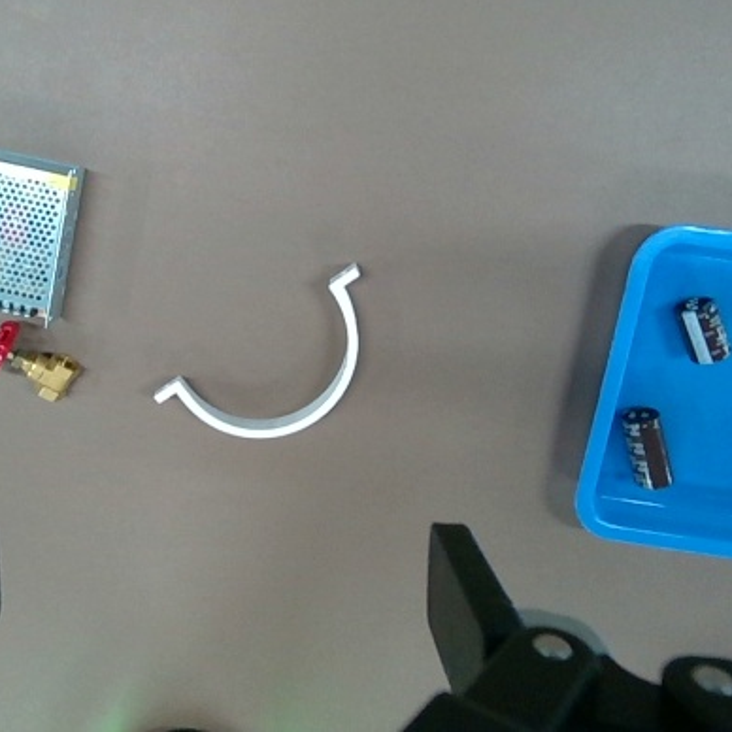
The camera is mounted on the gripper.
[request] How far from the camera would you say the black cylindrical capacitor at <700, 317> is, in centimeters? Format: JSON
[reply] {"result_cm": 56.3}
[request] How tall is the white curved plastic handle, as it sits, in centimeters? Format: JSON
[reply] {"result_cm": 2.6}
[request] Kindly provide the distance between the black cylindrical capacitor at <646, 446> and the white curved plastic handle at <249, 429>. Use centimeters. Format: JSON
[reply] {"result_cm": 32.1}
